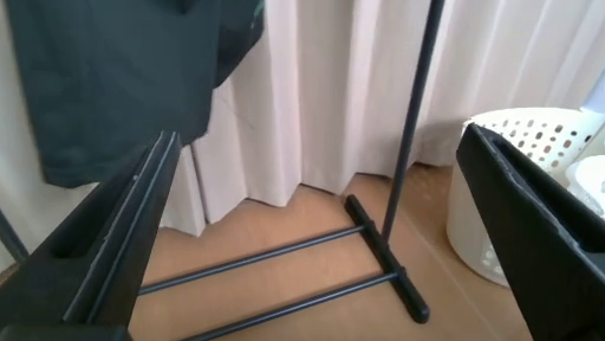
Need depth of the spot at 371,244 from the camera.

About 1082 millimetres.

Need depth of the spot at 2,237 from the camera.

About 605 millimetres.

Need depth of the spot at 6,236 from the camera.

About 607 millimetres.

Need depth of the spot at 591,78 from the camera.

About 1364 millimetres.

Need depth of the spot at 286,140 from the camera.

About 1043 millimetres.

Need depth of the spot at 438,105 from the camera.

About 1169 millimetres.

